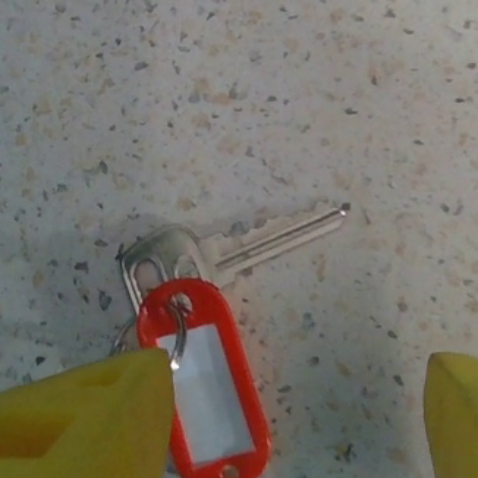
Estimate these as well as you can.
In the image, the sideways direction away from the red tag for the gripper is right.
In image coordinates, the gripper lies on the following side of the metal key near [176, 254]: right.
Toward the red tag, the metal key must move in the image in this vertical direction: down.
